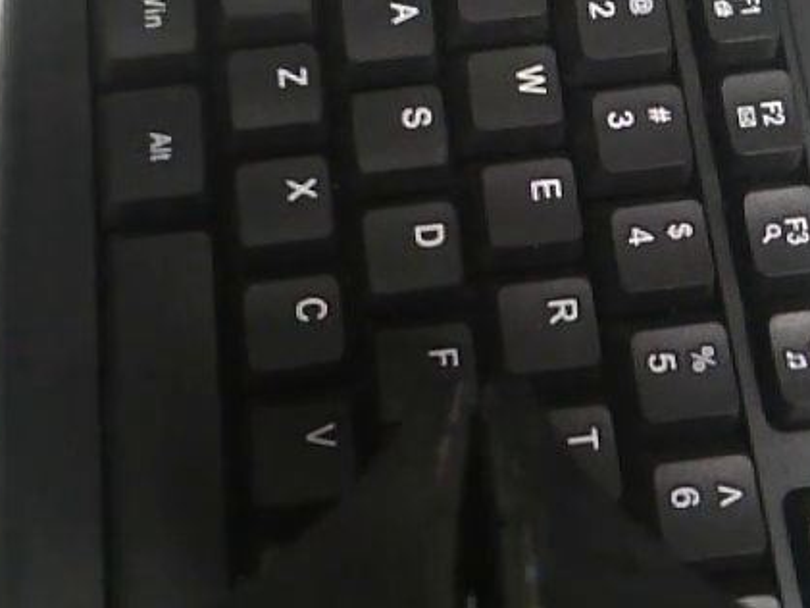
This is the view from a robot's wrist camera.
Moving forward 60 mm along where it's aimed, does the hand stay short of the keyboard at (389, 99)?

No

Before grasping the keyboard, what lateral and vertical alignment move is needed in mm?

12 mm left, 41 mm up

